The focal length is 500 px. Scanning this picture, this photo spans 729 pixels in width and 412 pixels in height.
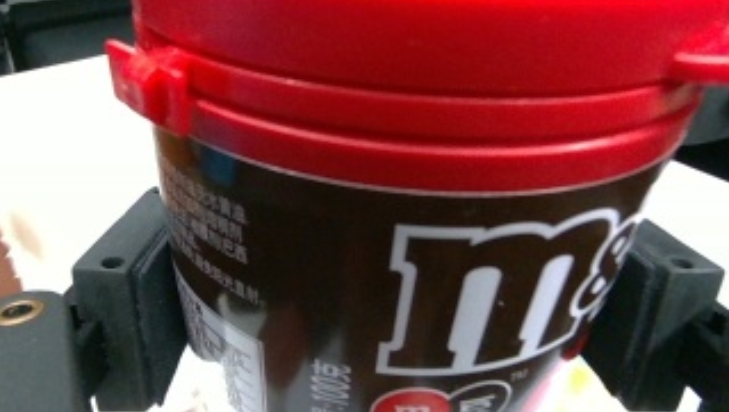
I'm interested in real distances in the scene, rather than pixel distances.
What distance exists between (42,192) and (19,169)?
0.031m

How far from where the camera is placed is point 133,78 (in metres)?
0.046

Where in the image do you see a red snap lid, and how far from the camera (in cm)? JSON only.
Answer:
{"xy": [424, 165], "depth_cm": 4.3}

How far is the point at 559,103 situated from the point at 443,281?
0.066 feet

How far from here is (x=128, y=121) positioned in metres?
0.357

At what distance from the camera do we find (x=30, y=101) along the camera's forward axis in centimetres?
36.5

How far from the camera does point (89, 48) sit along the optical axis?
93.8 cm

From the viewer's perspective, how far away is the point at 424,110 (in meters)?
0.041

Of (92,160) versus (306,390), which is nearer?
(306,390)

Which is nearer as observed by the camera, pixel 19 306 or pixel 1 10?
pixel 19 306

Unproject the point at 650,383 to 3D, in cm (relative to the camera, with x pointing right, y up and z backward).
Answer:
(4.5, -2.8, -8.0)

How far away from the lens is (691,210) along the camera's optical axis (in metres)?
0.375

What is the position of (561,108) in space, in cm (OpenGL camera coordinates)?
(1.6, 0.8, -4.2)

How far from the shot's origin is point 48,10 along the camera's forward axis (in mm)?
1028

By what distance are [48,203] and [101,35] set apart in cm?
86.9

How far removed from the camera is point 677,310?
75 millimetres

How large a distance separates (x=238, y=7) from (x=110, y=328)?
53mm

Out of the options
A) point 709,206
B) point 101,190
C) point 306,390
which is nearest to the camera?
point 306,390
